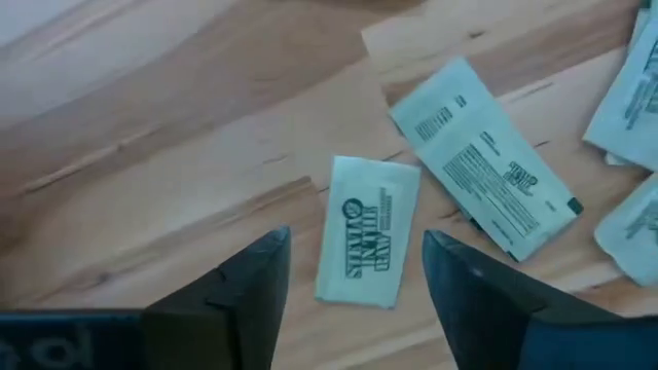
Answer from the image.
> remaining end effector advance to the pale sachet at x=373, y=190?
Close to 2.9 cm.
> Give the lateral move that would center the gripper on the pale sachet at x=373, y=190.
Looks like 0.7 cm to the right.
